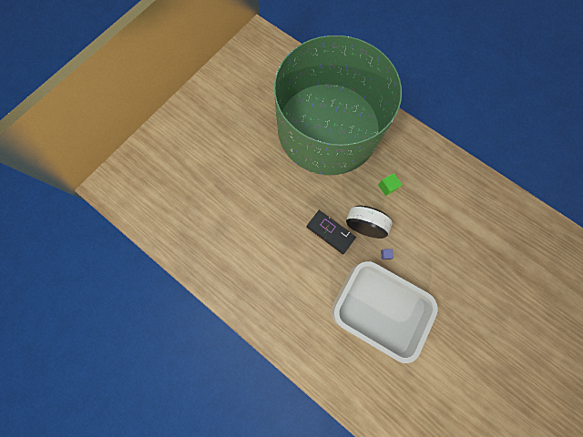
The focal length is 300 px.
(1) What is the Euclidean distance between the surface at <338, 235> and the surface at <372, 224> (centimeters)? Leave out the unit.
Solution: 8
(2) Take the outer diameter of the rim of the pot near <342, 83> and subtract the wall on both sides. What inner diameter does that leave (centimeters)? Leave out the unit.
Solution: 23
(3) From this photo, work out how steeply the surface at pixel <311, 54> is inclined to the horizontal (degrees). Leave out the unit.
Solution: 90
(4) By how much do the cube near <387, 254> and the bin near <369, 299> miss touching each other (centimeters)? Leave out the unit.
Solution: 2
